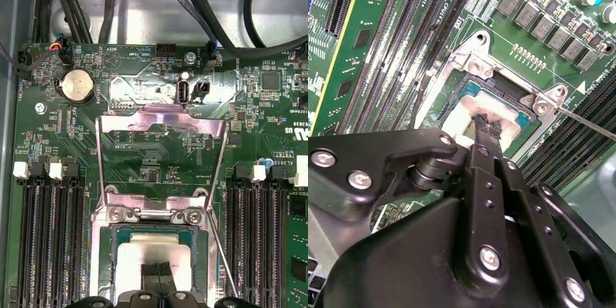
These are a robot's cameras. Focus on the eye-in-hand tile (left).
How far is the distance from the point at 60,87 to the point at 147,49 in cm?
6.0

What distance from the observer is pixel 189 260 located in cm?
16.2

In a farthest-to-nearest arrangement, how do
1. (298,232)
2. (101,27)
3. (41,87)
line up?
(101,27) → (41,87) → (298,232)

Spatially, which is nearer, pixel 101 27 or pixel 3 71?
pixel 3 71

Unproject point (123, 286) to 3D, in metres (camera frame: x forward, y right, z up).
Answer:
(0.158, -0.018, -0.076)

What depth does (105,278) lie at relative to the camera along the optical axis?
6.50 inches

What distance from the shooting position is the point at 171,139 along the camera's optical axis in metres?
0.178

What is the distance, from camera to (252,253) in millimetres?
169

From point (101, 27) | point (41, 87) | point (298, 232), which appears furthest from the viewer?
point (101, 27)

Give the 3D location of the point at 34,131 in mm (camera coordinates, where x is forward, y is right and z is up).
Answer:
(175, -76, 15)

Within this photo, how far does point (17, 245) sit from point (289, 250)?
0.161 m

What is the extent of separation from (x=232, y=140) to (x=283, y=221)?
0.187ft

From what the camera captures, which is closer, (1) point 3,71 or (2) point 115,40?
(1) point 3,71

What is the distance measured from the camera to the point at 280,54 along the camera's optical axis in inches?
7.35

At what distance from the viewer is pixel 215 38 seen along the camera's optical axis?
157mm

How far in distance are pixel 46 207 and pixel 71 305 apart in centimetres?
8.4

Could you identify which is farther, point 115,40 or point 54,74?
point 115,40

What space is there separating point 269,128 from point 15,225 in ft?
0.557

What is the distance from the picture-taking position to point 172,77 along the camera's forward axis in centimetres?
18.2

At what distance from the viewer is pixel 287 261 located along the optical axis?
16.3 cm

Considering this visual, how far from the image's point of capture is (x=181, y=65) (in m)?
0.184

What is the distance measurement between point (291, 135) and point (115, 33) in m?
0.137

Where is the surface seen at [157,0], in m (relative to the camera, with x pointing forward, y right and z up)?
(0.203, 0.003, 0.110)
